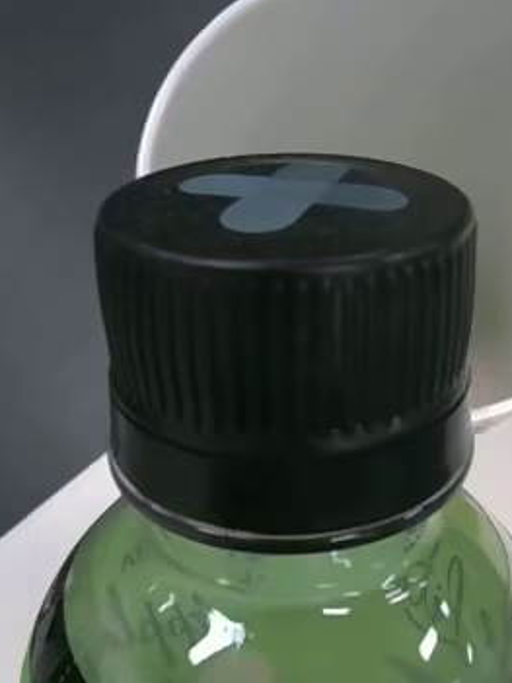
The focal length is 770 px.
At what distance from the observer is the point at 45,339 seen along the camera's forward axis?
620 mm

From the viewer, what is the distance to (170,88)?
1.047 ft

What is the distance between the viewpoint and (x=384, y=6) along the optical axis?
35.6 cm

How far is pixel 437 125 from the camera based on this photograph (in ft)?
1.358

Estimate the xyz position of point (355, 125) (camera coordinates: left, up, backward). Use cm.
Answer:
(-5.3, 11.3, -42.0)

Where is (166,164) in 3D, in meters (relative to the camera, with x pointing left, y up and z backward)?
(0.035, 0.070, -0.321)

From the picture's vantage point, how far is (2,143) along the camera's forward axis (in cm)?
72.9

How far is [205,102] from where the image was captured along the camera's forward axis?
34.4 cm

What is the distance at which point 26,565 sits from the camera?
0.485 m

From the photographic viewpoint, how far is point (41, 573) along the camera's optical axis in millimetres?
482

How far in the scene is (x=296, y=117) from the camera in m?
0.400

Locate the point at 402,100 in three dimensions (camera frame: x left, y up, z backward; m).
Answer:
(-0.075, 0.122, -0.404)
